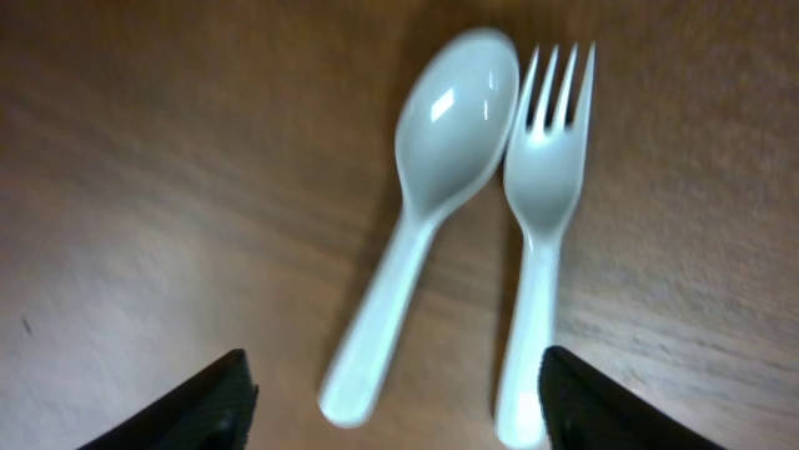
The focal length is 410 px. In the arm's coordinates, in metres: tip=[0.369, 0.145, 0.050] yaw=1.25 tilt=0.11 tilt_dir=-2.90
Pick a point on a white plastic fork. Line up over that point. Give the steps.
White plastic fork: at (544, 158)
Where the gripper would land: (407, 267)
Error right in the picture ≈ 0.043 m
Error up in the picture ≈ 0.041 m
Picture right, in the arm's axes = (cos(yaw), sin(yaw)) = (cos(1.25), sin(1.25)) = (0.315, 0.949)
Picture up, in the arm's axes = (-sin(yaw), cos(yaw)) = (-0.949, 0.315)
Move = error right × picture right + error up × picture up = 0.043 × (0.315, 0.949) + 0.041 × (-0.949, 0.315) = (-0.025, 0.054) m
Target = tip + move = (0.369, 0.145) + (-0.025, 0.054) = (0.344, 0.199) m
Distance to move = √((-0.025)² + 0.054²) = 0.060 m
Lined up already (within 0.02 m)? 0.060 ≥ 0.02, so no
